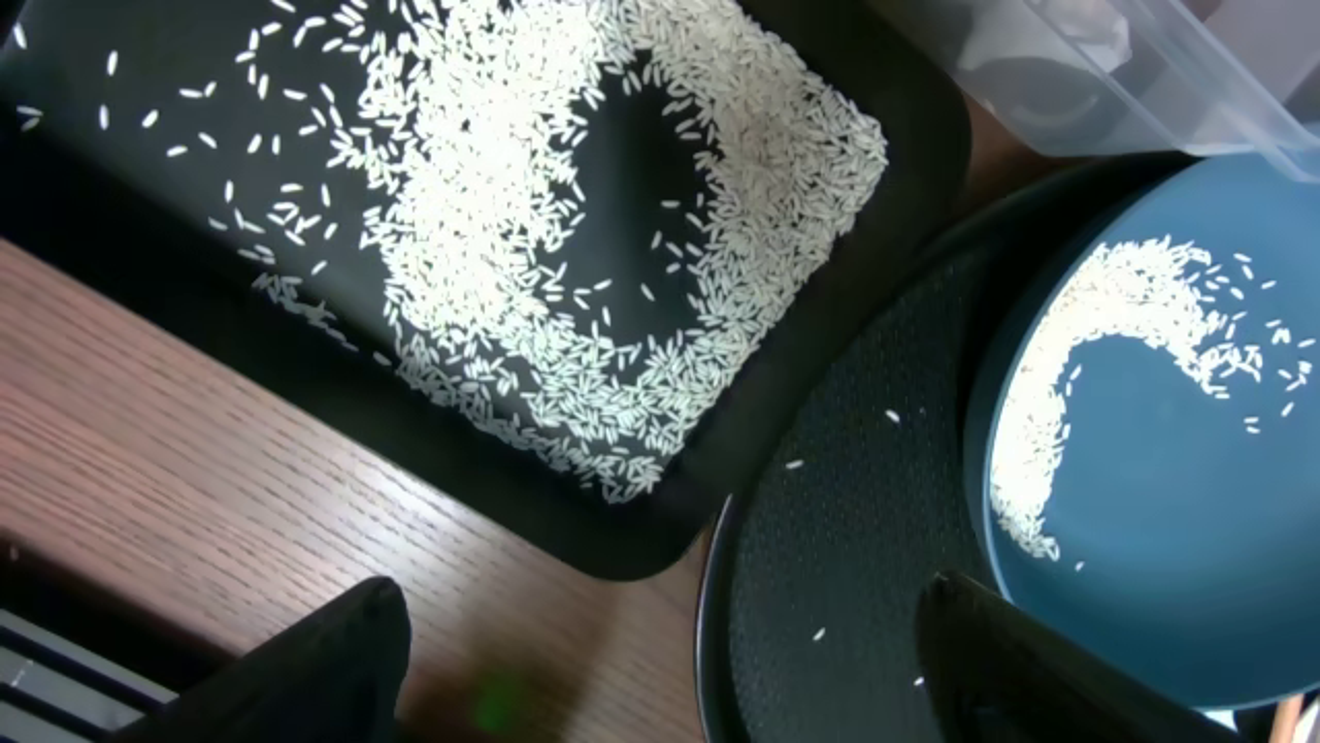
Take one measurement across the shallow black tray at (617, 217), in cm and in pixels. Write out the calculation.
Real size: about 25.6 cm
Edge pixels: (95, 289), (881, 289)
Size in pixels = 881 - 95 = 786 px
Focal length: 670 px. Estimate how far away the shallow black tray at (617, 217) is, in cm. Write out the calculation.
Depth = focal length * real size / size in pixels = 670 * 25.6 / 786 = 21.8 cm
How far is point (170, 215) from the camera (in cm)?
21.9
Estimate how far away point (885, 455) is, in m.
0.26
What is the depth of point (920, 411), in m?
0.26
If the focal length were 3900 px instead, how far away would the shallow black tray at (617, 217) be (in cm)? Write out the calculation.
Depth = focal length * real size / size in pixels = 3900 * 25.6 / 786 = 127.0 cm
